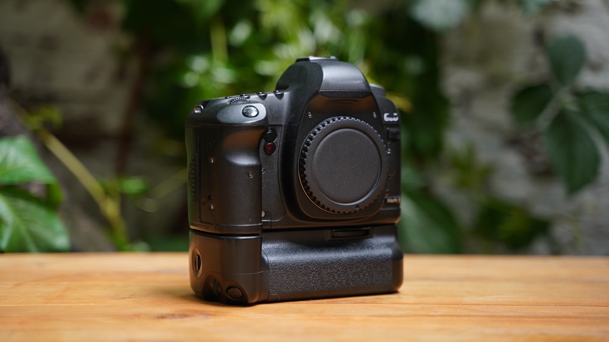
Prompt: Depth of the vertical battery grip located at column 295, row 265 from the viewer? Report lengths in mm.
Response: I'd estimate 663 millimeters.

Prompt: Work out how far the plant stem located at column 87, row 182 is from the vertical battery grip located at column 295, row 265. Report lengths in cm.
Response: They're about 47.7 centimeters apart.

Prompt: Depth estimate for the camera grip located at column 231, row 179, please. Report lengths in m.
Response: I'd say 0.640 meters.

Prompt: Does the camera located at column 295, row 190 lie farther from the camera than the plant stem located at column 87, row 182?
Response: No

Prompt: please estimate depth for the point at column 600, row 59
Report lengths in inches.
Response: Roughly 41.7 inches from the viewpoint.

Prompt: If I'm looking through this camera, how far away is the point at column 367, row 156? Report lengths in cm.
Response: 67.1 centimeters, roughly.

